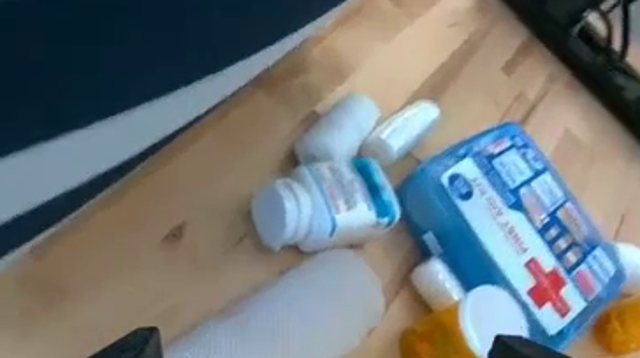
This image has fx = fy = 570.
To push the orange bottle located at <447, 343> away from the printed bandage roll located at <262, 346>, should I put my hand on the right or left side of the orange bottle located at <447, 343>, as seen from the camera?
left

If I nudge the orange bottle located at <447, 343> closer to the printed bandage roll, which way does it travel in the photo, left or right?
left

